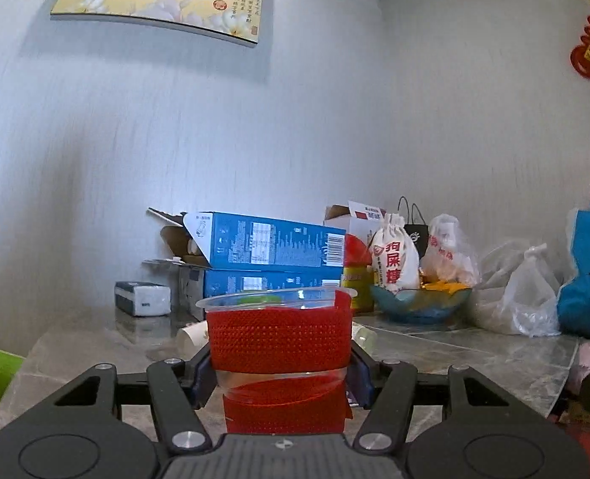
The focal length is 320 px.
Quick one: depth of the marble table at 471,355? Measure in m. -> 0.373 m
Could you estimate how far the spot at pixel 207,231 is from the camera? Measure in m. -> 0.536 m
Estimate the camera's range to the spot at pixel 390,153. Measure in m. -> 1.217 m
Tell me the distance from the camera to the spot at pixel 377,173. Measure in m. -> 1.165 m
Compared with the spot at pixel 165,349, is the spot at pixel 423,153 closer to the camera? Answer yes or no. -> no
